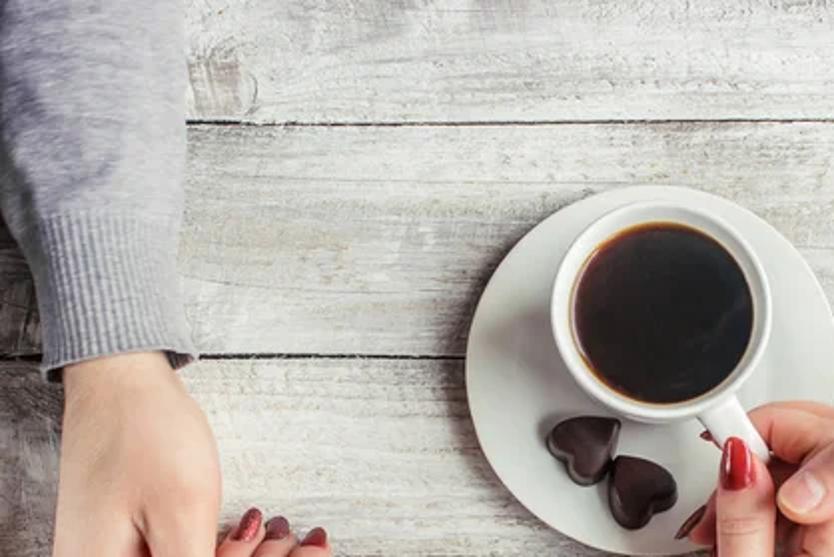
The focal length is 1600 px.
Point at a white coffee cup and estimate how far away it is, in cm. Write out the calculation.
Pixel: (705, 404)
Opposite edges: (597, 220), (765, 460)
Size in the image = √((765 − 597)² + (460 − 220)²) = 293 px
Physical size ≈ 11.1 cm
Distance from the camera = focal length × physical size / size in the image = 1600 × 11.1 / 293 = 60.6 cm
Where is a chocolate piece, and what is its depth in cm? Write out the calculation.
Pixel: (585, 448)
Opposite edges: (579, 484), (589, 418)
Size in the image = √((589 − 579)² + (484 − 418)²) = 67 px
Physical size ≈ 2.6 cm
Distance from the camera = focal length × physical size / size in the image = 1600 × 2.6 / 67 = 62.1 cm
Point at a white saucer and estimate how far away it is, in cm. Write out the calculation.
Pixel: (549, 390)
Opposite edges: (477, 434), (825, 298)
Size in the image = √((825 − 477)² + (434 − 298)²) = 374 px
Physical size ≈ 15.1 cm
Distance from the camera = focal length × physical size / size in the image = 1600 × 15.1 / 374 = 64.6 cm
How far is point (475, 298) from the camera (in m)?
0.680
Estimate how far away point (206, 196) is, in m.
0.681
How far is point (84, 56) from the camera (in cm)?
62.6
